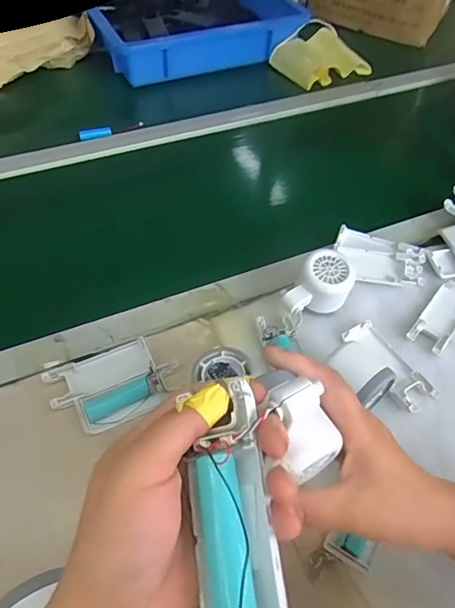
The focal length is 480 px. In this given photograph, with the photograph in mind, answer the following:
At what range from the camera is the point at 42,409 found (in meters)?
0.454

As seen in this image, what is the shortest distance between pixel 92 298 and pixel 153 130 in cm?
28.4

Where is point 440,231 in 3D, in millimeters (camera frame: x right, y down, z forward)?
(274, -93, 619)

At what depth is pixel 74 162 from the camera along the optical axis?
745mm

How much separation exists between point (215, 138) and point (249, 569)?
622 millimetres

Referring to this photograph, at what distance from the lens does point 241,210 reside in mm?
728

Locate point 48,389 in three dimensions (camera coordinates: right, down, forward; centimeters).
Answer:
(-17.3, 8.3, 46.6)

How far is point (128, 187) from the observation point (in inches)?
29.73

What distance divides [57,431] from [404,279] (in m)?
0.402

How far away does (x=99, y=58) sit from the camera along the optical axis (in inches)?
36.11

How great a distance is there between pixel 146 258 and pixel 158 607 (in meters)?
0.619

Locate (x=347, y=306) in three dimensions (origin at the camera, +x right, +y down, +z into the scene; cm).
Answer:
(13.5, 0.2, 54.3)

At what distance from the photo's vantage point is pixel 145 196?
75.6cm

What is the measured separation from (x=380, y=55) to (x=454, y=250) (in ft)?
2.118

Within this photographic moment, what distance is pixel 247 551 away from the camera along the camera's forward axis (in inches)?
8.31

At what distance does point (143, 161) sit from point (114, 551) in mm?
643

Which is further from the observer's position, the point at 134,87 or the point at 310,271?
the point at 134,87

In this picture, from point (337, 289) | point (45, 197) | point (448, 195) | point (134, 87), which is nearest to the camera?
point (337, 289)

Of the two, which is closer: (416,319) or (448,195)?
(416,319)

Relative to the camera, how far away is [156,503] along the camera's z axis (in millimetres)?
204

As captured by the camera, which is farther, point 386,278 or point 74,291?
point 74,291

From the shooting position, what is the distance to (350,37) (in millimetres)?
1041

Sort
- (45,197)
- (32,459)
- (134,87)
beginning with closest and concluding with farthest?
(32,459) → (45,197) → (134,87)
